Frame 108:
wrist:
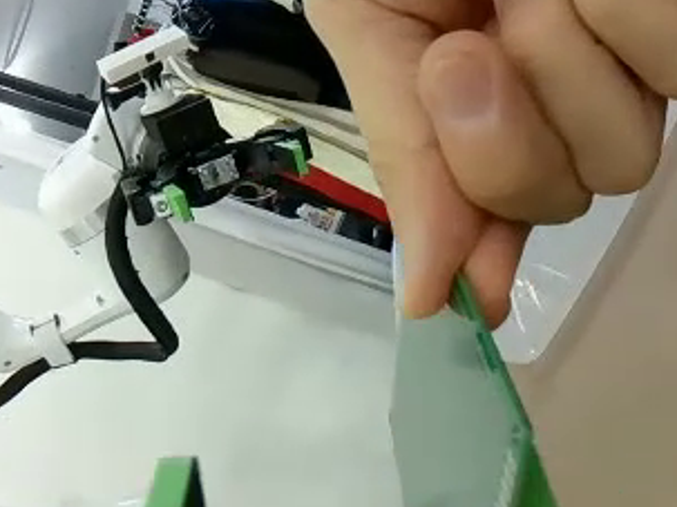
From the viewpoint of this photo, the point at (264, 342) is 1.820 m away.
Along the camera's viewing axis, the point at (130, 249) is 0.735 m out.
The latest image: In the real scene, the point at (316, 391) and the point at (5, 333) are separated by 1.149 m, point to point.
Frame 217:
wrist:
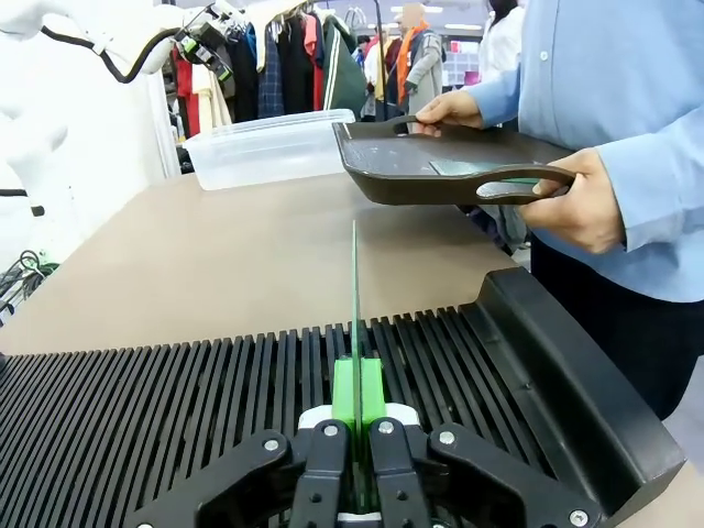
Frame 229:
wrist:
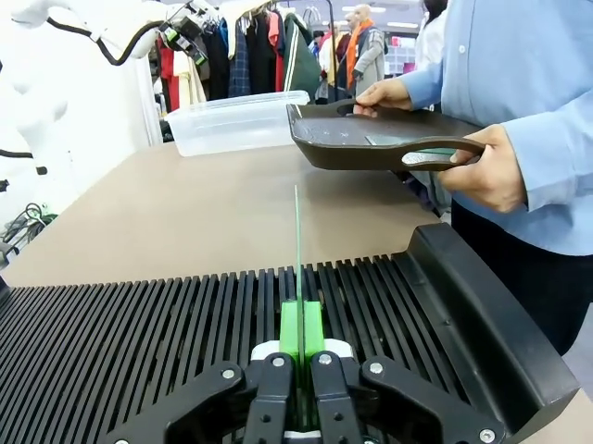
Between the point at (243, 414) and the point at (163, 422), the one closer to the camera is the point at (163, 422).
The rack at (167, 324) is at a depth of 0.227 m.
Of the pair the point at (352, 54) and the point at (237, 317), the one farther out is the point at (352, 54).
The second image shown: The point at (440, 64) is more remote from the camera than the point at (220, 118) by 1.085 m.
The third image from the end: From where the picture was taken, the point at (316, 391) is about 1.860 m away.
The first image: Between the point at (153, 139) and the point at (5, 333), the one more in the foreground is the point at (153, 139).
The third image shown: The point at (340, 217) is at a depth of 0.387 m.
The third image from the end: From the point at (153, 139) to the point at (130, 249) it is 0.132 m.
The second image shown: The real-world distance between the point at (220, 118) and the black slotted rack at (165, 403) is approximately 1.828 m.
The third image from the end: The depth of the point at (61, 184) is 0.729 m.
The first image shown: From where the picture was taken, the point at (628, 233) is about 0.525 m away.
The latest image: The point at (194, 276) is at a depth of 0.301 m.
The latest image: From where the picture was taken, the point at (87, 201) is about 0.547 m away.
